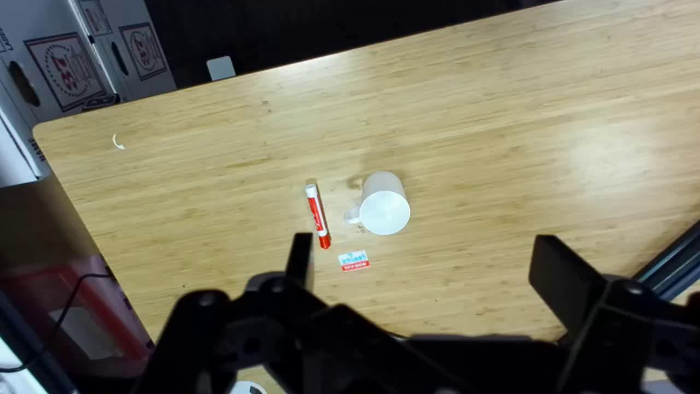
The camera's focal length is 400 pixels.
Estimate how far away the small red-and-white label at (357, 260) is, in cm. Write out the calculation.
True span ≈ 5.2 cm
Edge pixels: (340, 264), (367, 258)
Span in the image = sqrt((367 - 340)^2 + (264 - 258)^2) = 28 px
Distance from the camera = focal length * true span / span in the image = 400 * 5.2 / 28 = 74.3 cm
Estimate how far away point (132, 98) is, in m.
1.090
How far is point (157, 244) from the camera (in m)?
0.721
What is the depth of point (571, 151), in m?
0.606
